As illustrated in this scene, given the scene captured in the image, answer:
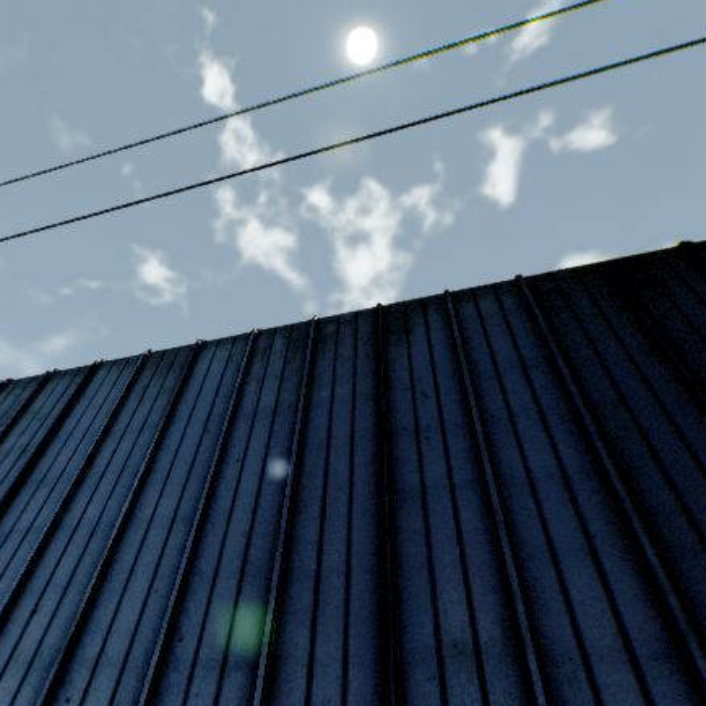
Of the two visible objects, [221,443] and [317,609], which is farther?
[221,443]

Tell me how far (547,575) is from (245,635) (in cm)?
364

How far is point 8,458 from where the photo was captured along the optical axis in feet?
33.5

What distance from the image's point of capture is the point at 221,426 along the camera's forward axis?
9.48m

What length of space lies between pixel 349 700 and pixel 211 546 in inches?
116

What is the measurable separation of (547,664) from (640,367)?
4.79 meters

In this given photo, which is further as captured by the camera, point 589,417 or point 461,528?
point 589,417

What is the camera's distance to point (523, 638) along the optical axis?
17.9 feet

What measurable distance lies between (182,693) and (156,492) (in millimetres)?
3451

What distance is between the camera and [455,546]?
21.5 feet

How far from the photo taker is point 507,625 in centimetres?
569

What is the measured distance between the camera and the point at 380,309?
1120 cm

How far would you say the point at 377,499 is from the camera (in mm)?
7386

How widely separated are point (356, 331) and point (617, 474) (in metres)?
5.56

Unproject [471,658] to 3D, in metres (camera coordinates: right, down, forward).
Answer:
(1.22, 3.23, 5.49)

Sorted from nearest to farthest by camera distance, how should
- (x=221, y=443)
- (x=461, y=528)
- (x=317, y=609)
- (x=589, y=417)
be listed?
1. (x=317, y=609)
2. (x=461, y=528)
3. (x=589, y=417)
4. (x=221, y=443)

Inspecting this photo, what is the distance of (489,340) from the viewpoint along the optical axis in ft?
31.9

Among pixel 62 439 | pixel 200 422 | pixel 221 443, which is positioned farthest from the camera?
pixel 62 439

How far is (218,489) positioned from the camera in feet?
26.9

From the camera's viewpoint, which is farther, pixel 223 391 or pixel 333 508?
pixel 223 391

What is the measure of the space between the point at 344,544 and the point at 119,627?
10.7ft

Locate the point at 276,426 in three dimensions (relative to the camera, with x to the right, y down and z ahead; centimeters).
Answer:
(-140, 133, 913)

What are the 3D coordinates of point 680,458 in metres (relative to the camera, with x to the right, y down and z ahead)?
(4.05, 1.35, 6.93)
